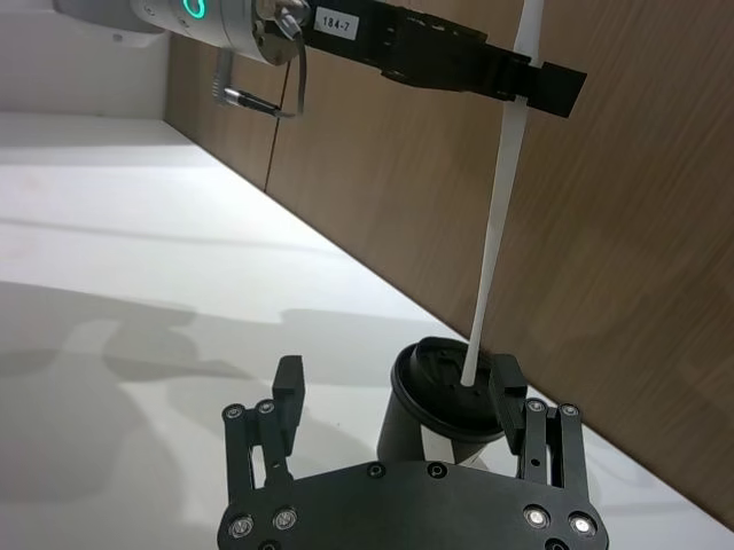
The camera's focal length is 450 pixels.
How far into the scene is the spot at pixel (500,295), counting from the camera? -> Roughly 51.4 centimeters
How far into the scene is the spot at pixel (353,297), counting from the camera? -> Roughly 56.4 centimeters
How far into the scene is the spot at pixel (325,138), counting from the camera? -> Roughly 64.6 centimeters
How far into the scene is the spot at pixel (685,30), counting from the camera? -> Roughly 35.4 centimeters
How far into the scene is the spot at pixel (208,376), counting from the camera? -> Roughly 38.8 centimeters
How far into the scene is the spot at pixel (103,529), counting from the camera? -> Roughly 26.3 centimeters
